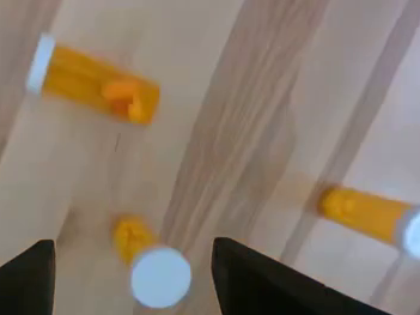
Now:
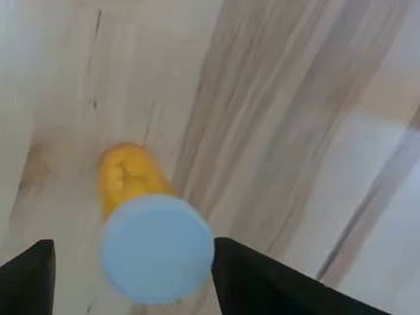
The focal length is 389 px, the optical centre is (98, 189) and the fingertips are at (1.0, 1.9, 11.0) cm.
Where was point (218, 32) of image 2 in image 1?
[189, 148]
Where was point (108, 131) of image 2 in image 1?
[119, 206]
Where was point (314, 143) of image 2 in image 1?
[246, 220]
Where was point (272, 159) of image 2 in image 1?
[221, 229]
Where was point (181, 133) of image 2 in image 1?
[165, 209]
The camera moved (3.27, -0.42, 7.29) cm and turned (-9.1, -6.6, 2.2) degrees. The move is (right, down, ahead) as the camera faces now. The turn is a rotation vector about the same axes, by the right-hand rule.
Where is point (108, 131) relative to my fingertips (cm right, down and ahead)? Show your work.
In image 1: (119, 206)
Lens distortion: small
With the camera's turn undone = (119, 206) rotated by (9.1, 6.6, -2.2) degrees = (164, 142)
Shift in x = 164 − 108 = 56 px
Pixels from centre = 164 − 98 = 66 px
Depth = (focal length × move right − pixels from centre × move ahead) ÷ shift = (389 × 3.27 − 66 × 7.29) ÷ 56 = (1272.03 − 481.14) ÷ 56 = 790.89 ÷ 56 = 14.1 cm
Right of the camera = (x − centre x) × depth ÷ focal length = (108 − 98) × 14.1 ÷ 389 = 0.4 cm
Down from the camera = (y − centre y) × depth ÷ focal length = (131 − 189) × 14.1 ÷ 389 = -2.1 cm
From the fingertips = (right, down, depth) − fingertips = (0.4, -2.1, 14.1) − (1.0, 1.9, 11.0) = (-0.6, -4.0, 3.1) cm
If I closed now, would that point be between the fingertips? no
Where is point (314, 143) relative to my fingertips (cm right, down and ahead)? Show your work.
In image 1: (246, 220)
Lens distortion: small
With the camera's turn undone = (246, 220) rotated by (9.1, 6.6, -2.2) degrees = (300, 151)
Shift in x = 300 − 314 = -14 px
Pixels from centre = 300 − 98 = 202 px
Depth = (focal length × move right − pixels from centre × move ahead) ÷ shift = (389 × 3.27 − 202 × 7.29) ÷ (-14) = (1272.03 − 1472.58) ÷ (-14) = -200.55 ÷ (-14) = 14.3 cm
Right of the camera = (x − centre x) × depth ÷ focal length = (314 − 98) × 14.3 ÷ 389 = 7.9 cm
Down from the camera = (y − centre y) × depth ÷ focal length = (143 − 189) × 14.3 ÷ 389 = -1.7 cm
From the fingertips = (right, down, depth) − fingertips = (7.9, -1.7, 14.3) − (1.0, 1.9, 11.0) = (6.9, -3.6, 3.3) cm
If I closed now, would that point be between the fingertips? no
